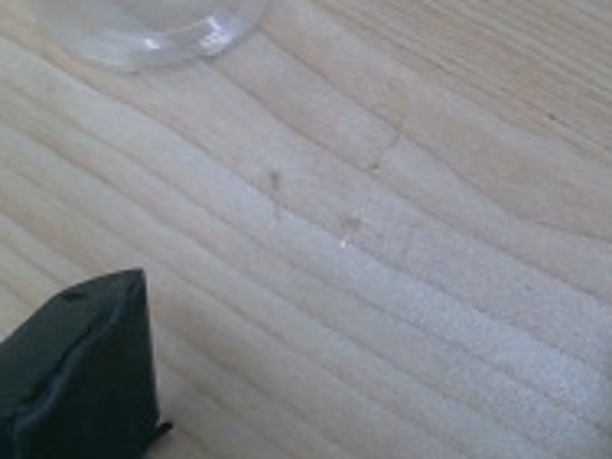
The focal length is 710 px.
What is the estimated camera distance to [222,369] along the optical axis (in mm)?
108

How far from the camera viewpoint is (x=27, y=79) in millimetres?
141

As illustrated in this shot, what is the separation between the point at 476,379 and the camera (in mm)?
104

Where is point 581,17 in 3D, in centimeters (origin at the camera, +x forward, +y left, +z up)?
(14.1, -5.6, 4.3)

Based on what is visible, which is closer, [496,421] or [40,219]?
[496,421]

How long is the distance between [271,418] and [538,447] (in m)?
0.04

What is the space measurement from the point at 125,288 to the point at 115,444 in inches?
0.70

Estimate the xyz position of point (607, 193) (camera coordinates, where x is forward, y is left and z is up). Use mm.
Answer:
(120, -52, 6)

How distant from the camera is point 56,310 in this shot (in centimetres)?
7.9

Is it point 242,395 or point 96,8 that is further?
point 96,8

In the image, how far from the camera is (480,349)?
0.11 metres

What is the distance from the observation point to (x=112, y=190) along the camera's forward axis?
126 mm

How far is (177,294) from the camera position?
0.12 meters

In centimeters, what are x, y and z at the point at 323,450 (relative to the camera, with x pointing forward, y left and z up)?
(10.1, -0.3, -3.2)

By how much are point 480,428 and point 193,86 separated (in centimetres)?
8.2

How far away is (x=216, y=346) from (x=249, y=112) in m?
0.05

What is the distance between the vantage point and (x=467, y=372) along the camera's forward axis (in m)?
0.10

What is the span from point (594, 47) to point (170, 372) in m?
0.10

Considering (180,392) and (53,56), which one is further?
(53,56)

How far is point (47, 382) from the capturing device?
65 mm
